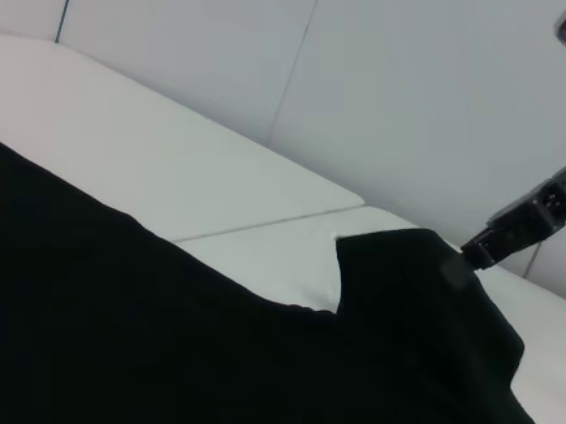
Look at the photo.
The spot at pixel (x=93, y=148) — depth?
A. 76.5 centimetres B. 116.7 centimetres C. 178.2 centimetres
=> A
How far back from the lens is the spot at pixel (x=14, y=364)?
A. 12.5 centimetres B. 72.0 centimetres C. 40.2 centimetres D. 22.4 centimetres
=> C
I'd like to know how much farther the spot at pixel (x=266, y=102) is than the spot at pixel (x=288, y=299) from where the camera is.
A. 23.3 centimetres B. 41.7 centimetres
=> B
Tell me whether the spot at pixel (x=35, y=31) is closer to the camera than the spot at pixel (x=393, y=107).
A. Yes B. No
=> B
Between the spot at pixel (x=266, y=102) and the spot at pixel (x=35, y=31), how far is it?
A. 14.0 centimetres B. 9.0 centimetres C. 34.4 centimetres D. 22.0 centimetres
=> C
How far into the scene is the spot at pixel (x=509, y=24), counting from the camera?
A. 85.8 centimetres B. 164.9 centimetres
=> A
